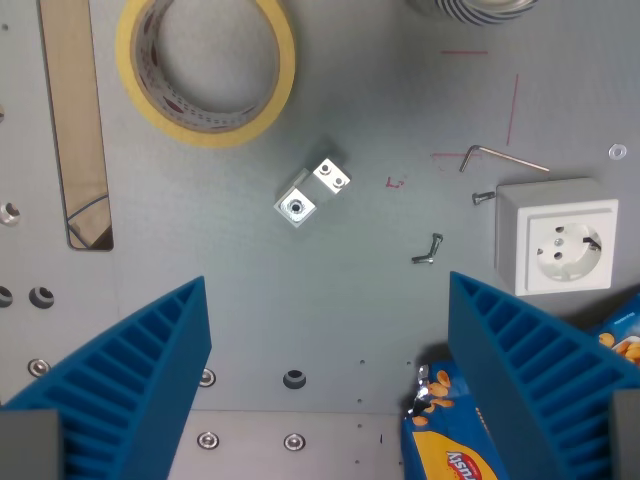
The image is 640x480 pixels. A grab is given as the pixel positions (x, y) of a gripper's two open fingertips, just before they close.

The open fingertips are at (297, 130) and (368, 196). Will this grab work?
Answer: Yes

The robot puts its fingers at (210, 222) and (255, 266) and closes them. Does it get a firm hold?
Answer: No

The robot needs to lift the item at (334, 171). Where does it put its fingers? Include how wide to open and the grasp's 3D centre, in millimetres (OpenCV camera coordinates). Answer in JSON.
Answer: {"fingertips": [[288, 163], [334, 207]], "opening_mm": 44, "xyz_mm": [-6, -46, 407]}

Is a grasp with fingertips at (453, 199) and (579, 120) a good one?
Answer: No

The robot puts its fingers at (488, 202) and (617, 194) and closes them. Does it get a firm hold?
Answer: Yes

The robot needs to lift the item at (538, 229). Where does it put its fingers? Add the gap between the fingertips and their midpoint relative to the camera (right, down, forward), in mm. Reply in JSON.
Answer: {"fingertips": [[487, 258], [612, 190]], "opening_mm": 90, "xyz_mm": [152, -19, 409]}

